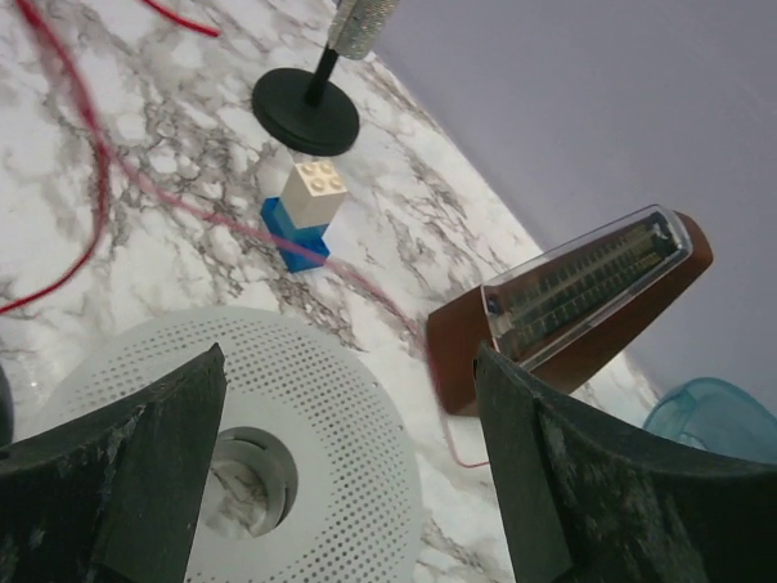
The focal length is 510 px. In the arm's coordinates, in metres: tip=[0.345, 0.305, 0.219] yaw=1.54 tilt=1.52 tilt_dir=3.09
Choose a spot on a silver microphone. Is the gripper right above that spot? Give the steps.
Silver microphone: at (367, 5)
Where the gripper would land: (213, 517)
Error right in the image ≈ 0.022 m
Error up in the image ≈ 0.328 m
Image right, in the arm's axes = (cos(yaw), sin(yaw)) = (cos(1.54), sin(1.54)) = (0.031, 1.000)
Image up, in the arm's axes = (-sin(yaw), cos(yaw)) = (-1.000, 0.031)
Move = error right * image right + error up * image up = 0.022 * (0.031, 1.000) + 0.328 * (-1.000, 0.031) = (-0.327, 0.032) m
Goal = tip + move = (0.345, 0.305) + (-0.327, 0.032) = (0.018, 0.337) m
Length of the move = sqrt((-0.327)^2 + 0.032^2) = 0.329 m
Lined up (within 0.02 m)? 0.329 >= 0.02, so no
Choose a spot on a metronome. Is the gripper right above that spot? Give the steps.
Metronome: at (558, 314)
Where the gripper would land: (213, 517)
Error right in the image ≈ 0.186 m
Error up in the image ≈ 0.122 m
Image right, in the arm's axes = (cos(yaw), sin(yaw)) = (cos(1.54), sin(1.54)) = (0.031, 1.000)
Image up, in the arm's axes = (-sin(yaw), cos(yaw)) = (-1.000, 0.031)
Move = error right * image right + error up * image up = 0.186 * (0.031, 1.000) + 0.122 * (-1.000, 0.031) = (-0.116, 0.190) m
Goal = tip + move = (0.345, 0.305) + (-0.116, 0.190) = (0.229, 0.495) m
Length of the move = sqrt((-0.116)^2 + 0.190^2) = 0.223 m
Lined up (within 0.02 m)? 0.223 >= 0.02, so no
